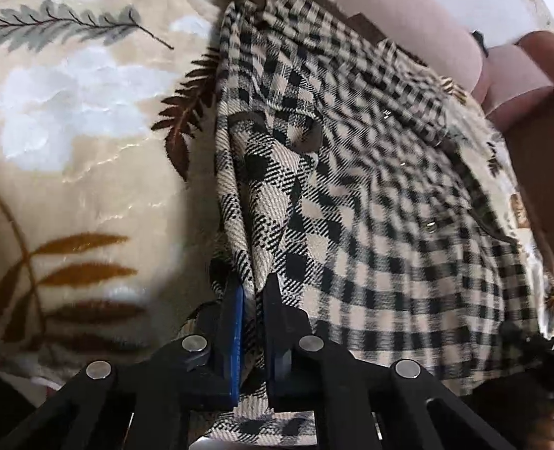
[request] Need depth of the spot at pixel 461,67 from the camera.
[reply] about 71.3 cm
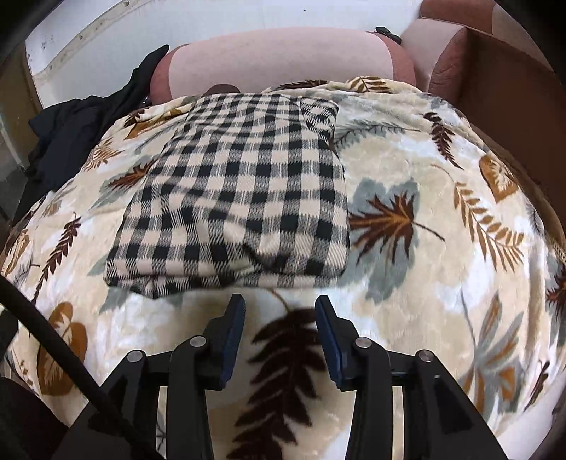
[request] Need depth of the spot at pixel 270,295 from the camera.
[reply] about 17.0 cm
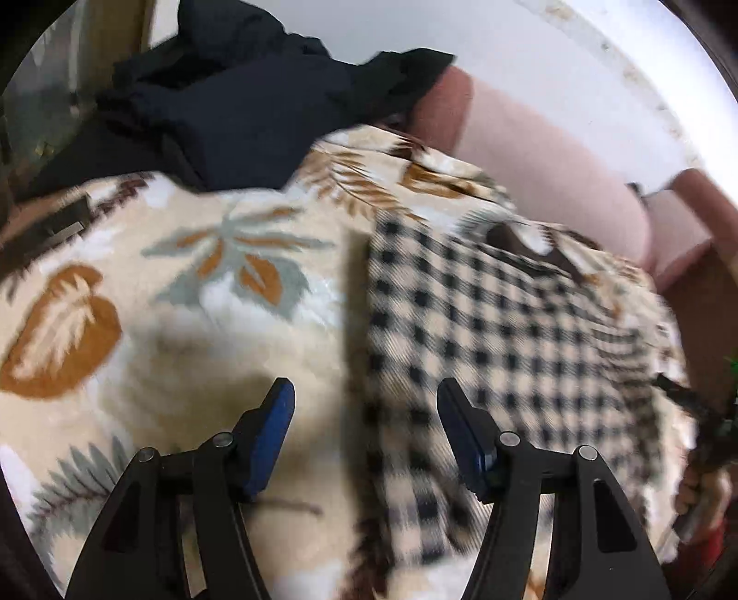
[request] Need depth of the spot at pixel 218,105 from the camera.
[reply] about 20.2 cm
